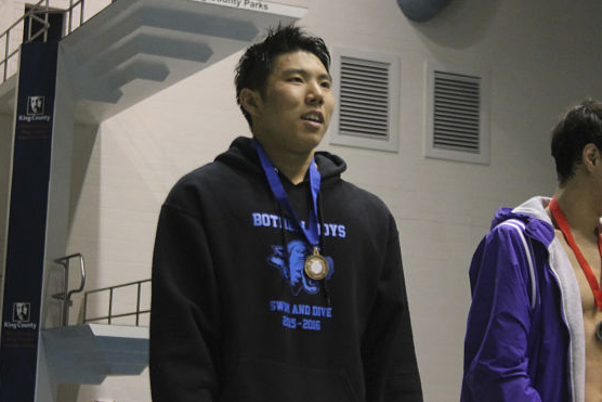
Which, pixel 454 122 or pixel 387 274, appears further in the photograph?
pixel 454 122

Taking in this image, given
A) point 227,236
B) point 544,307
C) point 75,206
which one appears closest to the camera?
point 227,236

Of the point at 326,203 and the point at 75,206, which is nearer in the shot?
the point at 326,203

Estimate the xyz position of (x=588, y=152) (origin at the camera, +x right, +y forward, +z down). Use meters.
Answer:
(1.11, 4.00, -0.19)

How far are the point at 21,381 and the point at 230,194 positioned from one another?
17.0 ft

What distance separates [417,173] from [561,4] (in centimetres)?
265

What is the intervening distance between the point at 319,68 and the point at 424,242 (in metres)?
7.23

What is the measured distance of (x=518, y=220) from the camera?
3942 mm

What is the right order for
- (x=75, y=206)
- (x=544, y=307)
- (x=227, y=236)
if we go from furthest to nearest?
(x=75, y=206) > (x=544, y=307) > (x=227, y=236)

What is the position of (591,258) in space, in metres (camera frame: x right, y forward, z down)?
(1.11, 3.95, 0.22)

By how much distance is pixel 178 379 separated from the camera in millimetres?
2557

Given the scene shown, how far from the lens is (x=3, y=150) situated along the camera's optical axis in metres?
8.96

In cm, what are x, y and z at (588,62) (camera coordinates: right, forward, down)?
(309, 1111, -149)

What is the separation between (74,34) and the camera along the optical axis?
7.59 meters

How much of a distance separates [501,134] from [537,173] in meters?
0.56

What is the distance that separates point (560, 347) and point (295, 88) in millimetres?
1493

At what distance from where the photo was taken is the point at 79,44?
7.64 metres

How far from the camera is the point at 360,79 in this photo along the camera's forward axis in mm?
10145

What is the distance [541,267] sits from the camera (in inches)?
150

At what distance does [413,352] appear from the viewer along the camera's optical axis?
2936mm

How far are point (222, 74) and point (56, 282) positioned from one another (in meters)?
2.88

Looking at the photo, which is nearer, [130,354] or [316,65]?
[316,65]

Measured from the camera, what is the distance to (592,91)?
11.1 m
